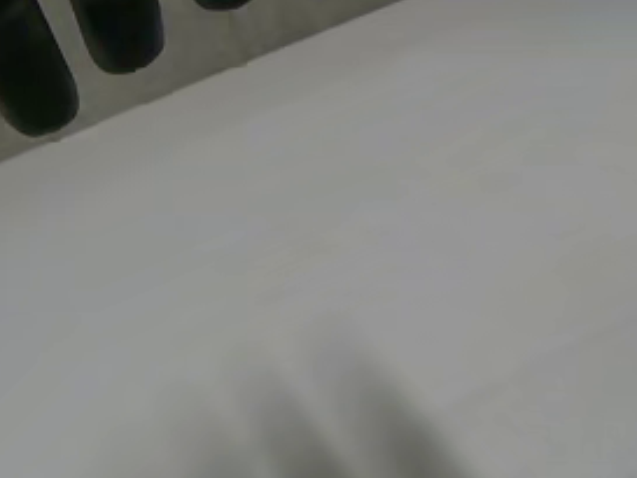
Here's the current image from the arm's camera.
Let me know the depth of the spot at pixel x=1, y=276. I need it in cm. Roughly is fine. Format: JSON
Answer:
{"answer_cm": 48}
Who is nearer to the camera, the spot at pixel x=110, y=106 or the spot at pixel x=465, y=301? Format: JSON
Answer:
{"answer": "spot at pixel x=465, y=301"}
What's the depth to the spot at pixel x=292, y=455 (cm)? Roughly is fine. Format: JSON
Answer:
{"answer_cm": 26}
Give the depth of the spot at pixel x=164, y=388 relative to the camera. I need it in cm. Roughly is fine. Format: JSON
Answer:
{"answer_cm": 32}
Tell me the distance from the viewpoint to the spot at pixel x=85, y=392. I need it in cm. Roughly is fine. Format: JSON
Answer:
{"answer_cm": 33}
